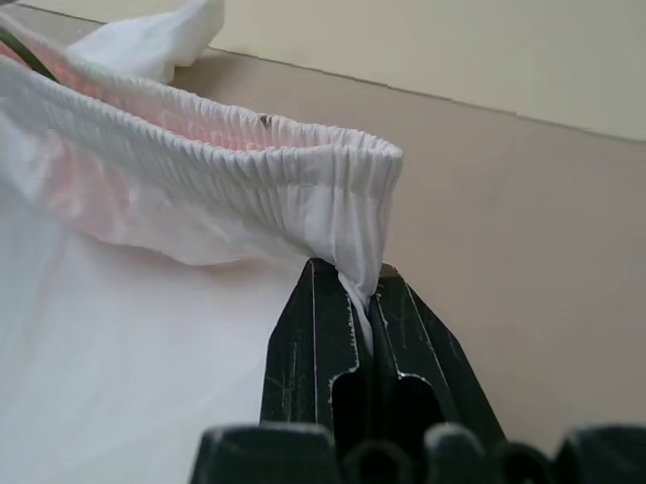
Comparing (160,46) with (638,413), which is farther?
(160,46)

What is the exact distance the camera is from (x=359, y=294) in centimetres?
7.0

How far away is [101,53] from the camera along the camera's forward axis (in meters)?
0.270

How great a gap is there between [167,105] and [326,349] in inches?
3.33

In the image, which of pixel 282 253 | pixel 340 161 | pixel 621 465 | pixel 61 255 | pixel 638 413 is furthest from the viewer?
pixel 61 255

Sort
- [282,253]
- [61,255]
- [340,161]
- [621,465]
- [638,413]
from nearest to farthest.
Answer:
[621,465] → [340,161] → [282,253] → [638,413] → [61,255]

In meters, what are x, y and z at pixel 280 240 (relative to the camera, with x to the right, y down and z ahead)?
(-0.008, 0.001, 0.092)

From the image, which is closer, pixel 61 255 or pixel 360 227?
pixel 360 227

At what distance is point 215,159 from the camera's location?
84 mm

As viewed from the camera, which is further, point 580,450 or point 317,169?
point 317,169

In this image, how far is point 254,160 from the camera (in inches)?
3.09

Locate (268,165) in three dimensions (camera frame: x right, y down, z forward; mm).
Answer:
(-9, -14, 77)

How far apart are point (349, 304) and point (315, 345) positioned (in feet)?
0.033

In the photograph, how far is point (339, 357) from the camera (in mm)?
60

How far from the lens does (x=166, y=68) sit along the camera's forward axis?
261mm

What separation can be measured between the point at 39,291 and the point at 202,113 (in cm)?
16.6

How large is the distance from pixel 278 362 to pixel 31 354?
195 mm

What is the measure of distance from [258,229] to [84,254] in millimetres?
139

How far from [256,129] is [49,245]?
0.166m

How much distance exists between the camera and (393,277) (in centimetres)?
7.1

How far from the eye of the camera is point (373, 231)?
0.235ft

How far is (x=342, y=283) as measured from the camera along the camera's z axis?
0.070 m

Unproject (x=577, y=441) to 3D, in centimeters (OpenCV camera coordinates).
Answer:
(3.0, 2.4, 4.5)
